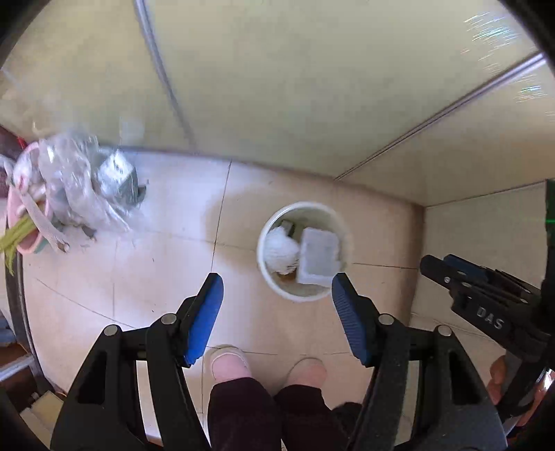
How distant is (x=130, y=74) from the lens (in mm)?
171

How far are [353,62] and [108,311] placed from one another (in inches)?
28.87

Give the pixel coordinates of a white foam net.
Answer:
[281,248]

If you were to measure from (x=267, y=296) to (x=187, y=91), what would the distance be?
464mm

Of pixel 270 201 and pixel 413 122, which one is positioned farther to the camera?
pixel 270 201

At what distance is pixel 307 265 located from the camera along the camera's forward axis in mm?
370

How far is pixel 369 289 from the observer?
519 millimetres

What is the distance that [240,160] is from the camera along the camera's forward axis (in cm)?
48.3

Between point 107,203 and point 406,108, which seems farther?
point 107,203

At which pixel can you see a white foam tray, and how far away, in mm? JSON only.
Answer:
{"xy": [317, 258], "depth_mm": 383}

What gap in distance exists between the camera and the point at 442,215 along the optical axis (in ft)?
1.601

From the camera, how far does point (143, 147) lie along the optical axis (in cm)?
43.1

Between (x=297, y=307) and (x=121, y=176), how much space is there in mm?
551

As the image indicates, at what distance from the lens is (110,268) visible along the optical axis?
0.433 metres

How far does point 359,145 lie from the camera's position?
32.0cm

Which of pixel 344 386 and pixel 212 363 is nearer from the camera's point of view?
pixel 212 363

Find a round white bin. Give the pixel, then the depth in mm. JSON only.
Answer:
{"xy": [269, 274], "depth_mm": 367}

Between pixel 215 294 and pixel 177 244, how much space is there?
432mm

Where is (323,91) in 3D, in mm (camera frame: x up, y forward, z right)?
(153, 209, 52)

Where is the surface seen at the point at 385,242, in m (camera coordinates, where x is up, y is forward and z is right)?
(-0.052, 0.537, 0.297)
